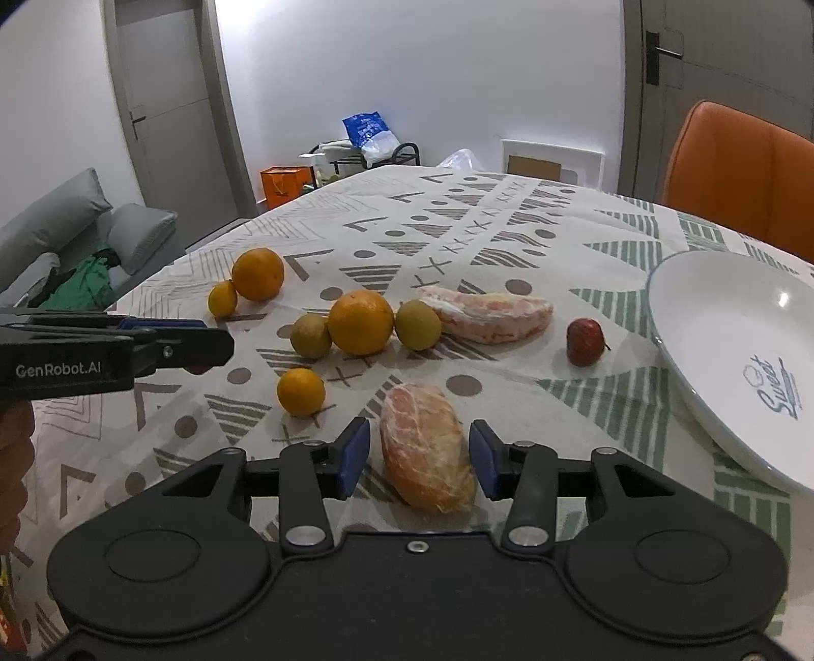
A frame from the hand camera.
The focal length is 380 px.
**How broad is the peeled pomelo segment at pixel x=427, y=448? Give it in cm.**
~2.9 centimeters

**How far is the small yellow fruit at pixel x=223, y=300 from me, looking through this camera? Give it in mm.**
~259 millimeters

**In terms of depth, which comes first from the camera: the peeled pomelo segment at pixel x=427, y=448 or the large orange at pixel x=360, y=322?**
the peeled pomelo segment

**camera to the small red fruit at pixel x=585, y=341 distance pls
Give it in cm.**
~18.8 centimeters

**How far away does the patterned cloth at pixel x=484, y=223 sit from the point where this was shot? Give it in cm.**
~34.4 centimeters

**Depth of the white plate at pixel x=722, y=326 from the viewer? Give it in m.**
~0.196 meters

